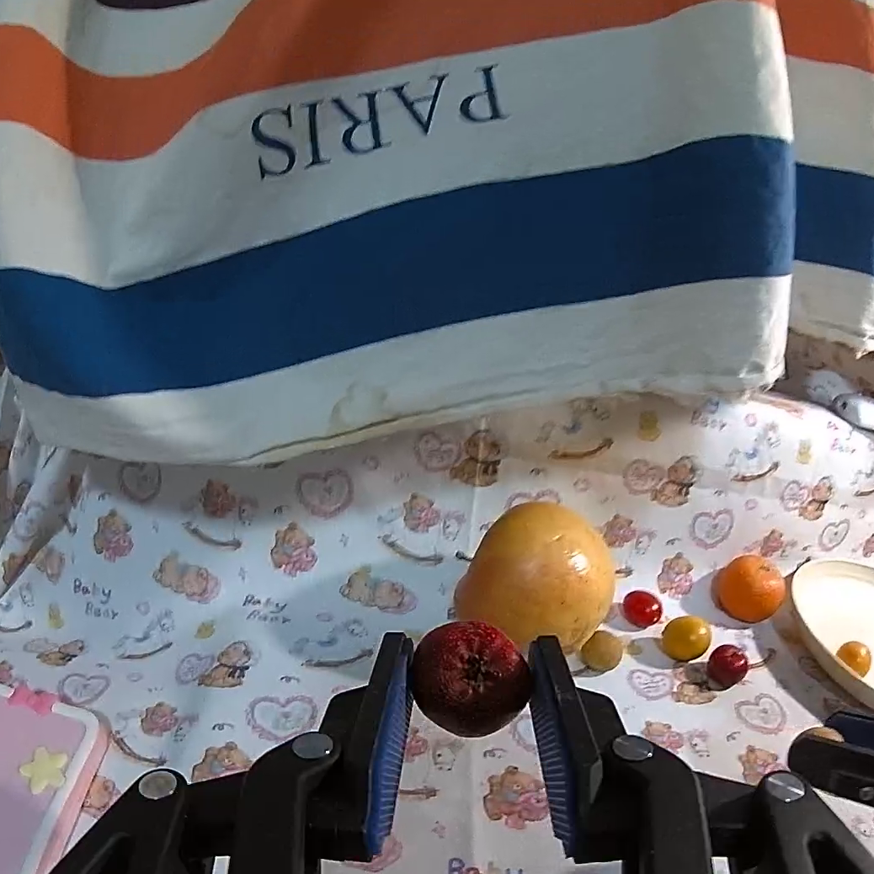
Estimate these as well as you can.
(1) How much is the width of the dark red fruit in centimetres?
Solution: 2.8cm
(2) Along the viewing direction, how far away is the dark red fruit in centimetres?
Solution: 10.6cm
